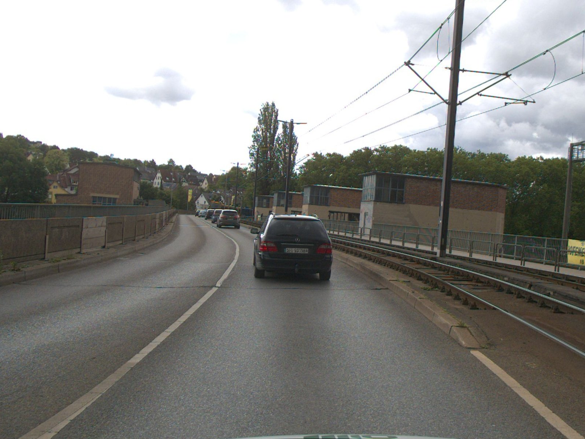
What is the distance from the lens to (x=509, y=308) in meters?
9.60

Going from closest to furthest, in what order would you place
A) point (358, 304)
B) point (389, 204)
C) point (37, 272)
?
1. point (358, 304)
2. point (37, 272)
3. point (389, 204)

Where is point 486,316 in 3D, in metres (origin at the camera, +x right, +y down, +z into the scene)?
(2.83, 1.35, 8.53)

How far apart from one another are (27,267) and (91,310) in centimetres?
378

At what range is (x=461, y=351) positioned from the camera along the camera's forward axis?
678 centimetres

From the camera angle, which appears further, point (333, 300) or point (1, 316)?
point (333, 300)

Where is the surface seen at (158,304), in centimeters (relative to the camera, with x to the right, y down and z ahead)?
(-212, 128, 947)

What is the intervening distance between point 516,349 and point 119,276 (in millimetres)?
8764

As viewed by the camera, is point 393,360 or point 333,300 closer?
point 393,360

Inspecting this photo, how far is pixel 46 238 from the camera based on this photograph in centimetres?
1360

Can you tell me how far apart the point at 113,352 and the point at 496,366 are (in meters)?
4.03

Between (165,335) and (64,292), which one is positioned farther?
(64,292)

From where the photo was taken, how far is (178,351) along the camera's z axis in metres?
6.49

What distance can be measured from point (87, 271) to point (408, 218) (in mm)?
41888

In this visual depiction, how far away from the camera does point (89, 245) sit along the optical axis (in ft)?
53.5

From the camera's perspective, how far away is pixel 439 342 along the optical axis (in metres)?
7.24

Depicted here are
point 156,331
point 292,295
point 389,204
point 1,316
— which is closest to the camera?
point 156,331

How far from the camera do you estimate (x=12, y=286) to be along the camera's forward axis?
424 inches

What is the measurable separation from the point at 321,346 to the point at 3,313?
4.68 meters

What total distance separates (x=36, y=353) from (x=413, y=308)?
19.1 ft

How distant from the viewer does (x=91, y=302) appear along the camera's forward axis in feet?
31.4

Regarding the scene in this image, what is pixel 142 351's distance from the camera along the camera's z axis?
6544mm

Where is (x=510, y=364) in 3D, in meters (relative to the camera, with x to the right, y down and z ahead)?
(2.28, 1.44, 6.08)
